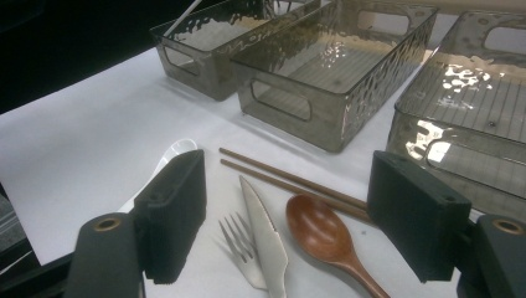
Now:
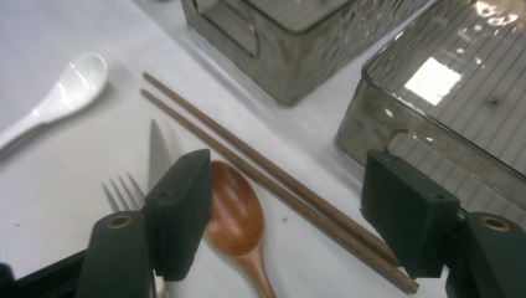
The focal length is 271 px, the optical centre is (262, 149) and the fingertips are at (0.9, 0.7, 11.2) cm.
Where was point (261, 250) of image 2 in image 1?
[355, 255]
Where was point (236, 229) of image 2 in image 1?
[331, 239]
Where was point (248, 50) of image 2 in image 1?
[299, 117]
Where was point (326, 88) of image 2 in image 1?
[361, 137]
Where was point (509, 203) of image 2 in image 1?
out of view
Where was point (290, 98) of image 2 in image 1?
[338, 146]
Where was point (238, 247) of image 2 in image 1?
[338, 254]
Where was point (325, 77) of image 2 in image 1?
[358, 129]
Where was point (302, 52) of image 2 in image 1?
[345, 109]
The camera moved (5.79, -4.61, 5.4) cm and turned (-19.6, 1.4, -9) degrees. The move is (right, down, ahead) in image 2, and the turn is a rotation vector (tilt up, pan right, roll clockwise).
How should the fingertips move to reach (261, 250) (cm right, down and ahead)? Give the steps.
Match in image 1: (355, 255)
Lens distortion: small
With the camera's turn undone = (355, 255) rotated by (19.6, -1.4, 9) degrees = (332, 169)
Parallax in y = 169 − 250 = -81 px
Pixels from centre = 169 − 149 = 20 px
Depth = (focal length × move down − pixels from centre × move ahead) ÷ parallax = (271 × (-4.61) − 20 × 5.4) ÷ (-81) = (-1249.31 − 108) ÷ (-81) = -1357.31 ÷ (-81) = 16.8 cm
Right of the camera = (x − centre x) × depth ÷ focal length = (261 − 262) × 16.8 ÷ 271 = -0.1 cm
Down from the camera = (y − centre y) × depth ÷ focal length = (250 − 149) × 16.8 ÷ 271 = 6.3 cm
From the fingertips = (right, down, depth) − fingertips = (-0.1, 6.3, 16.8) − (0.9, 0.7, 11.2) = (-1.0, 5.6, 5.6) cm
Would closing now pinch that exact spot? no
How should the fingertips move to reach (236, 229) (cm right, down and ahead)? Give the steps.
Match in image 1: (331, 239)
Lens distortion: small
With the camera's turn undone = (331, 239) rotated by (19.6, -1.4, 9) degrees = (313, 152)
Parallax in x = 313 − 236 = 77 px
Pixels from centre = 313 − 262 = 51 px
Depth = (focal length × move right − pixels from centre × move ahead) ÷ parallax = (271 × 5.79 − 51 × 5.4) ÷ 77 = (1569.09 − 275.4) ÷ 77 = 1293.69 ÷ 77 = 16.8 cm
Right of the camera = (x − centre x) × depth ÷ focal length = (236 − 262) × 16.8 ÷ 271 = -1.6 cm
Down from the camera = (y − centre y) × depth ÷ focal length = (229 − 149) × 16.8 ÷ 271 = 5.0 cm
From the fingertips = (right, down, depth) − fingertips = (-1.6, 5.0, 16.8) − (0.9, 0.7, 11.2) = (-2.5, 4.3, 5.6) cm
Would closing now pinch that exact spot? no
